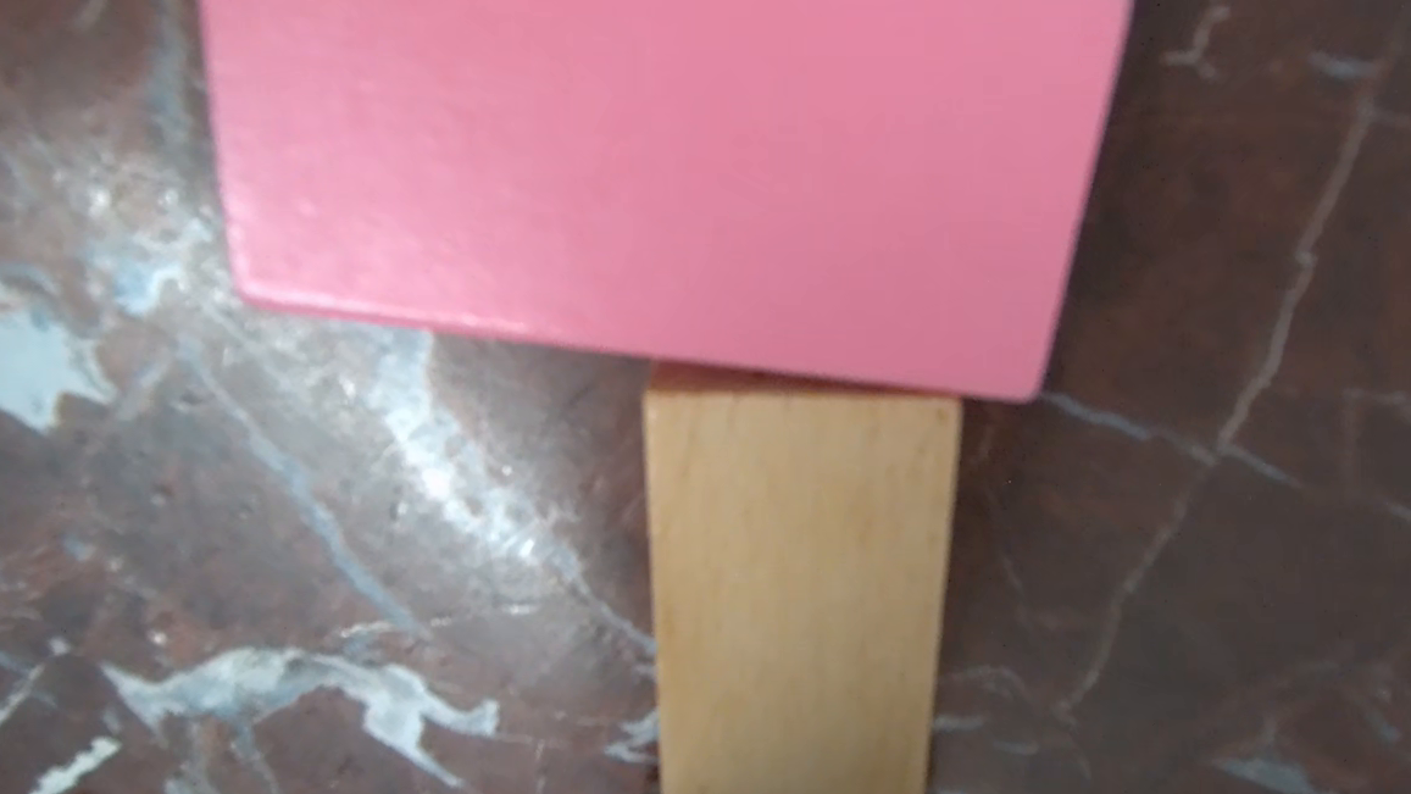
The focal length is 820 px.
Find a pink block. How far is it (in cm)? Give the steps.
Position in the image: (583, 117)
Opposite edges: (207, 67), (1086, 184)
Size in the image = √((1086 - 207)² + (184 - 67)²) = 887 px
True size ≈ 6.0 cm
Distance = focal length × true size / size in the image = 820 × 6.0 / 887 = 5.5 cm
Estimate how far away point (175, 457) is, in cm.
8.2
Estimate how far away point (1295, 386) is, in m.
0.078
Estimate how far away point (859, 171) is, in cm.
5.7
